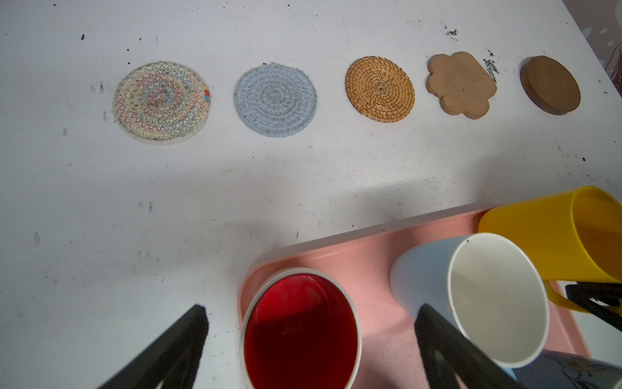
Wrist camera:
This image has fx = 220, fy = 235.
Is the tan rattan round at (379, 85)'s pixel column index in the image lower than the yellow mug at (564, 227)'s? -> yes
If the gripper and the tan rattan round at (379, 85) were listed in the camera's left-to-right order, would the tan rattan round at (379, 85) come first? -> no
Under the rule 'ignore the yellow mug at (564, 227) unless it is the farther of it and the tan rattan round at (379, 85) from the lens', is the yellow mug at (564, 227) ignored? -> yes
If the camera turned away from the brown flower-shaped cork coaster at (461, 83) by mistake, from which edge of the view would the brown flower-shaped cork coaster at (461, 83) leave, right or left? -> right
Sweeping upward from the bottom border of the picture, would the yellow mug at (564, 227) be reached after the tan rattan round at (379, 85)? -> no
